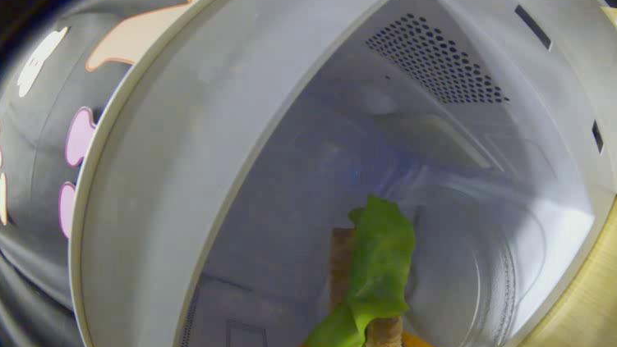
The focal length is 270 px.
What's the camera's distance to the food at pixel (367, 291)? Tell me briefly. The food at pixel (367, 291) is at a depth of 95 millimetres.
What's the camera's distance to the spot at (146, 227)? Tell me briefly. The spot at (146, 227) is at a depth of 50 millimetres.
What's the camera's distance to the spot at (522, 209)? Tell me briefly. The spot at (522, 209) is at a depth of 137 millimetres.
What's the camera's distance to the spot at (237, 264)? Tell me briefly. The spot at (237, 264) is at a depth of 273 millimetres.
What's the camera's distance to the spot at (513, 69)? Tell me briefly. The spot at (513, 69) is at a depth of 66 millimetres.
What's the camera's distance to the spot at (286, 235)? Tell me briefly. The spot at (286, 235) is at a depth of 280 millimetres.
